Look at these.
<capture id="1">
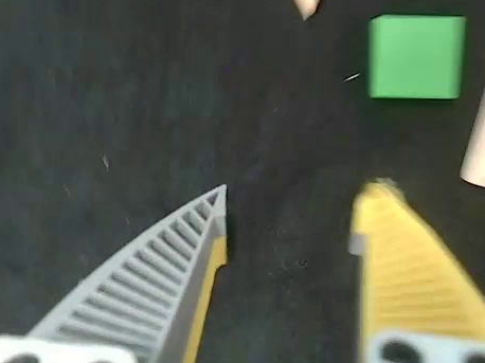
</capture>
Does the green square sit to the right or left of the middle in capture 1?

Right

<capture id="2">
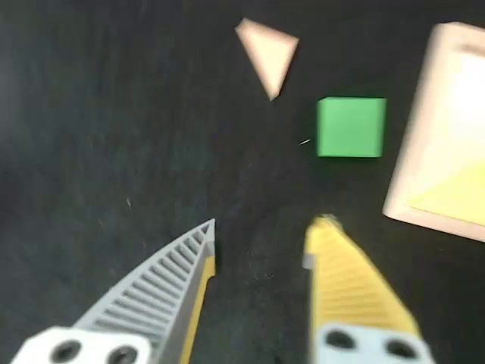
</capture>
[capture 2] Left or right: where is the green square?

Right

